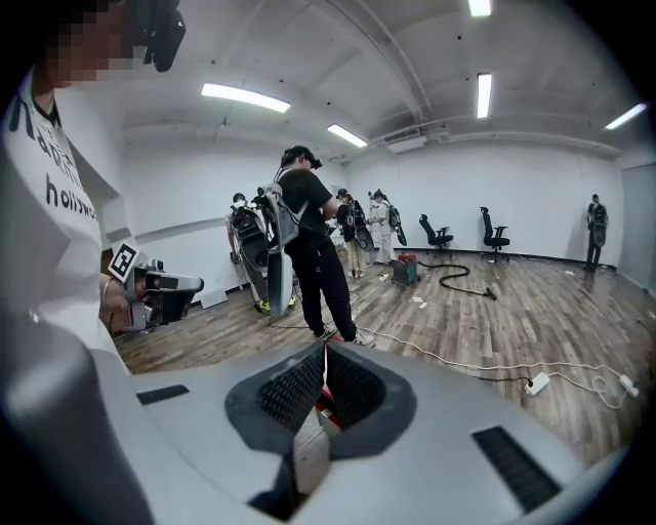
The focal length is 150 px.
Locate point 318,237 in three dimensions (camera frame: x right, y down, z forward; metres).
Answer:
(-0.057, -0.184, 0.982)

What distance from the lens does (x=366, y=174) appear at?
4.330 m

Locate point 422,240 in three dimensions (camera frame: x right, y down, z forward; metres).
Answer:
(2.601, -0.699, 3.807)

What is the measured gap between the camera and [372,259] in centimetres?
372.2

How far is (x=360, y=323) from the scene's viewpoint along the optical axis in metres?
1.496

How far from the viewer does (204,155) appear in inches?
80.72

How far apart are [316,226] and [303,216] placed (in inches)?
3.86

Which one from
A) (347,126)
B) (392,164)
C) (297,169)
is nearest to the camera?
(297,169)

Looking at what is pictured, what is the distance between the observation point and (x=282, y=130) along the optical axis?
8.752 ft

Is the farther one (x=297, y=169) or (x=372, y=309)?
(x=372, y=309)

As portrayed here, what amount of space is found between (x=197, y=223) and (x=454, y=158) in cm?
571.8

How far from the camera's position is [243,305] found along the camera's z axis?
2242 millimetres

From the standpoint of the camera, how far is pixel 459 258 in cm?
283.4

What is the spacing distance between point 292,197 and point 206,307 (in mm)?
2553

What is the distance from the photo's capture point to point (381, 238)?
3.108 meters

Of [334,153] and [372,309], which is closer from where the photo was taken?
[372,309]

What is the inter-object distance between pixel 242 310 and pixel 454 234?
4.804 metres

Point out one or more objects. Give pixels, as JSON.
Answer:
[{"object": "box", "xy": [325, 396]}]
